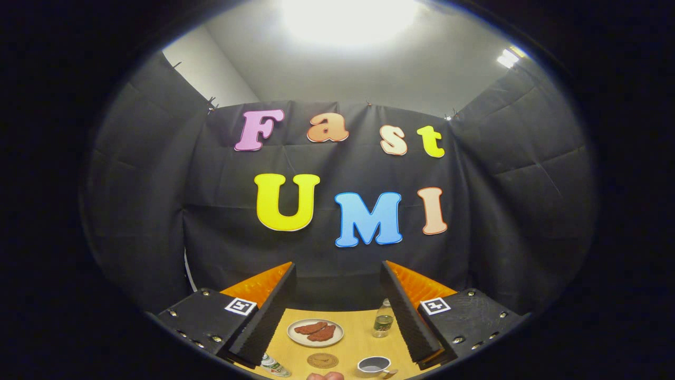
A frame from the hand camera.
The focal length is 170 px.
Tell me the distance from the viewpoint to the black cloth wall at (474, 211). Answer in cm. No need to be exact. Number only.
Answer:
84
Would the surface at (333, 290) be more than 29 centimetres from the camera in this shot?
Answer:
yep
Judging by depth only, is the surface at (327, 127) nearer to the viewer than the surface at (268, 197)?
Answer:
nope
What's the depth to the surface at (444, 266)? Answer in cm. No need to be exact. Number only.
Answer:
81
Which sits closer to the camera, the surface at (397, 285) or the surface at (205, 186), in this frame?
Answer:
surface at (397, 285)
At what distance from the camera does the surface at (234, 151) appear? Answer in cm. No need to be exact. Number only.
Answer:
77
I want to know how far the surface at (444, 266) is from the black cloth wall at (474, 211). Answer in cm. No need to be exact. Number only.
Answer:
43
